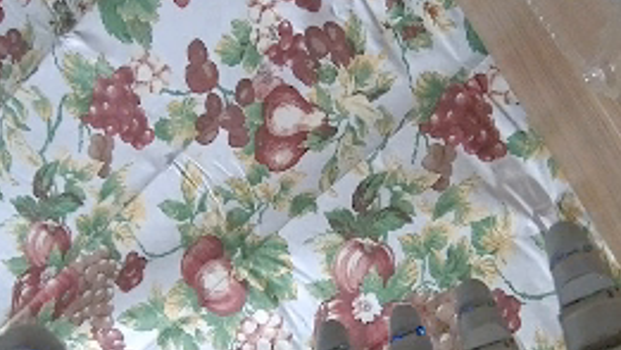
### For this image, determine the depth of point (148, 229).
Roughly 64.1 cm from the viewpoint.

### Under 30 cm from the camera, point (531, 234)?
Nope

### Let me know the depth of point (27, 289).
About 69.5 cm.

### What's the distance from my viewpoint to point (462, 63)?
Estimated at 60.6 cm.

### What's the camera's distance to point (153, 348)?
Roughly 60.4 cm from the viewpoint.

### I'd like the distance from the camera to point (234, 132).
Depth: 64.2 cm.

### Estimate the camera's range to point (201, 217).
It's 62.8 cm away.

